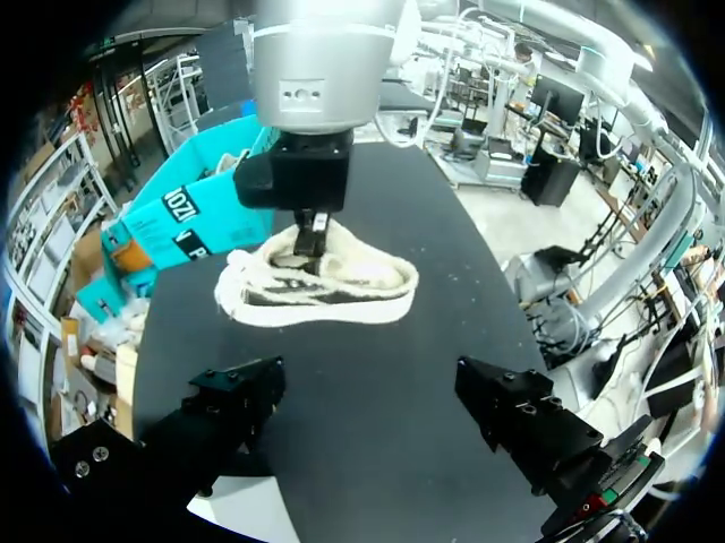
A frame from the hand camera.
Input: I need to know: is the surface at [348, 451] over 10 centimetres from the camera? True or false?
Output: true
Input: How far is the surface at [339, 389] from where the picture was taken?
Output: Close to 27.0 centimetres.
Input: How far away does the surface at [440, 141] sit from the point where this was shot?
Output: Close to 230.8 centimetres.
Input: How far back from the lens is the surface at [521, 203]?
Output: Its depth is about 176.9 centimetres.
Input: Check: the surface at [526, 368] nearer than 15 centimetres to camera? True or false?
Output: false
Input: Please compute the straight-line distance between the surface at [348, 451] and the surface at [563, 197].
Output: Looks like 262.9 centimetres.
